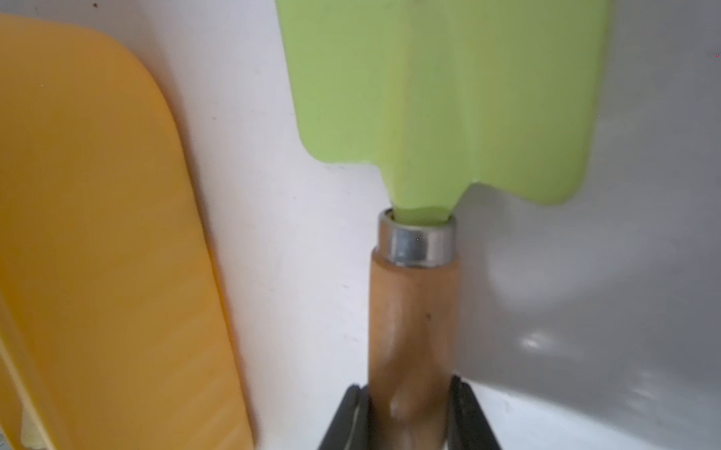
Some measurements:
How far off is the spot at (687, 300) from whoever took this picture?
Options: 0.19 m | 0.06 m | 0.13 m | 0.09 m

0.06 m

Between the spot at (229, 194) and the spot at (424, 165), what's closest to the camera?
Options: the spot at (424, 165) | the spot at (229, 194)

the spot at (424, 165)

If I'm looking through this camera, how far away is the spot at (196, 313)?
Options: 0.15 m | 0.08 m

0.15 m

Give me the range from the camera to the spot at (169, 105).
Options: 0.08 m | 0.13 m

0.13 m

